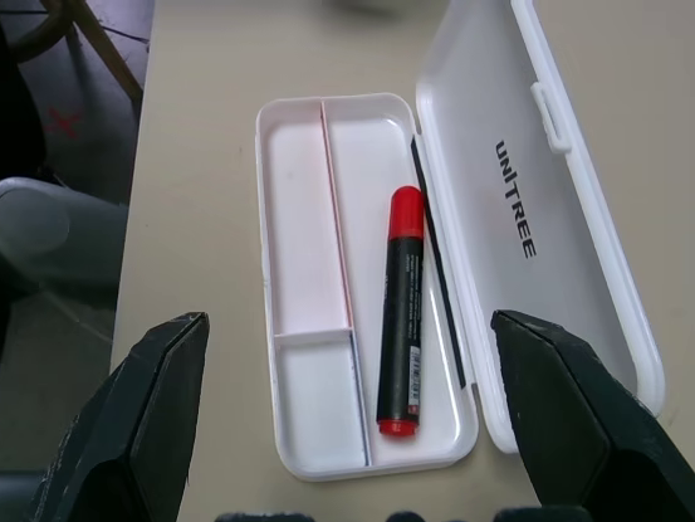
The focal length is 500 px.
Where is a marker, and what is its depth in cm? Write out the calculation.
Pixel: (400, 367)
Edges: (384, 311), (420, 312)
Size in the image = √((420 − 384)² + (312 − 311)²) = 36 px
Real size ≈ 1.6 cm
Depth = focal length × real size / size in the image = 500 × 1.6 / 36 = 22.2 cm
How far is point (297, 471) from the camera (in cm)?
20.5
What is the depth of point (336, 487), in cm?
21.0
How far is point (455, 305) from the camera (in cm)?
22.6
